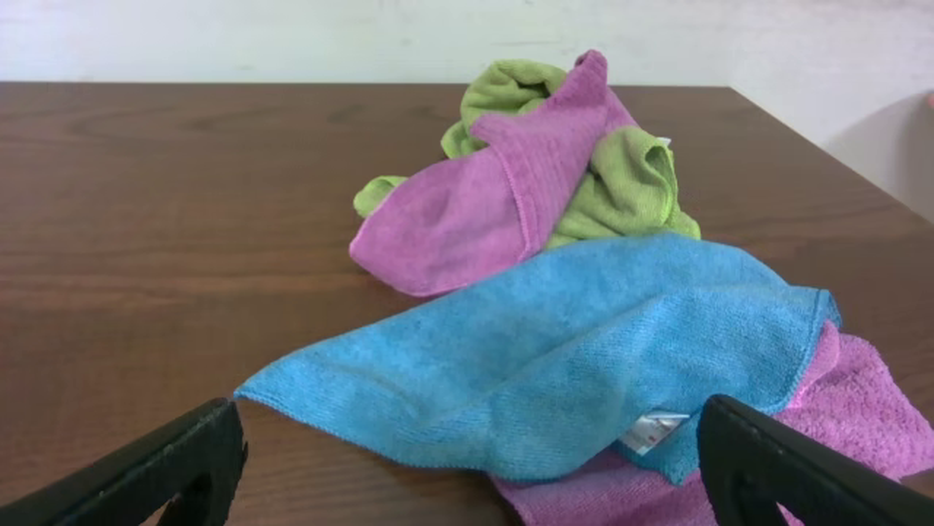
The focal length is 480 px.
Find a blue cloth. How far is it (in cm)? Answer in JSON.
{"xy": [501, 380], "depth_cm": 25.5}
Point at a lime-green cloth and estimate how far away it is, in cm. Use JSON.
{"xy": [623, 203], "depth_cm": 34.0}
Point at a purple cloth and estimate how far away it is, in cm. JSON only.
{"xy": [461, 224], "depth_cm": 31.2}
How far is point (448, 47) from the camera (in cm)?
58.1
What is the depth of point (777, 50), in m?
0.655
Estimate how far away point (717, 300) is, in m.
0.230
